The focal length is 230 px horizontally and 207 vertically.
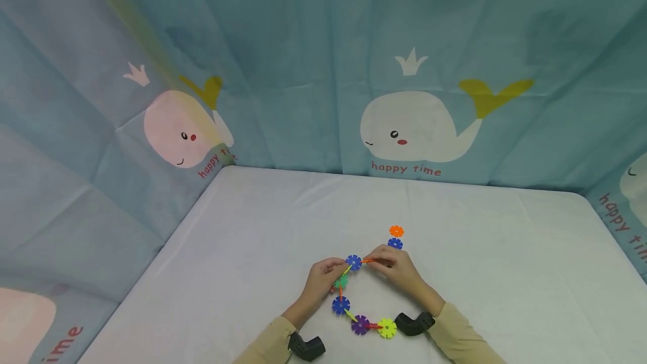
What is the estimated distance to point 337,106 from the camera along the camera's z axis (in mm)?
524

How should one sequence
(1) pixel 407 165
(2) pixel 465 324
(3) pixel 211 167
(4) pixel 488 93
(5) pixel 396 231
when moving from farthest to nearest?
(3) pixel 211 167 > (1) pixel 407 165 > (5) pixel 396 231 > (4) pixel 488 93 > (2) pixel 465 324

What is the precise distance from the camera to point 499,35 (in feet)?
1.214

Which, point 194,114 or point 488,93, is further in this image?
point 194,114

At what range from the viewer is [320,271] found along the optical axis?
451 millimetres

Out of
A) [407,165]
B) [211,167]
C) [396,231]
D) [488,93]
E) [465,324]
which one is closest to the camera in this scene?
[465,324]

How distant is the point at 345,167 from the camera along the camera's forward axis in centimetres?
67.8

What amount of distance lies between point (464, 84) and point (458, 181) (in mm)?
310

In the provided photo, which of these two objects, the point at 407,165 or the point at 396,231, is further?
the point at 407,165

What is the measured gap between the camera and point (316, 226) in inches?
22.94

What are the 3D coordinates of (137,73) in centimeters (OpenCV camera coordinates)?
(-39.0, -24.4, 47.7)

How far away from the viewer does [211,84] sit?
51.6 cm

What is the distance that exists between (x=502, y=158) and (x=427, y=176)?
175 mm

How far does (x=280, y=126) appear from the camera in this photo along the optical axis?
59.8cm

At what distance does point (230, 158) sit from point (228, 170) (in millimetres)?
50

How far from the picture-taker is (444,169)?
0.613 meters

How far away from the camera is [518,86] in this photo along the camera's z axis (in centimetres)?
41.8

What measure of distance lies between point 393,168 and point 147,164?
59.0 cm

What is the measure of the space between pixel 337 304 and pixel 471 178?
493 millimetres

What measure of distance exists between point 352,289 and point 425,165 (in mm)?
381

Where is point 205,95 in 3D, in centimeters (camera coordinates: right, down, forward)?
(-29.0, -22.3, 54.5)

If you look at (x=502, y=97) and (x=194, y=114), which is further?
(x=194, y=114)

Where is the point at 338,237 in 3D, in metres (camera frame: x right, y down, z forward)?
(0.020, 0.146, 0.553)
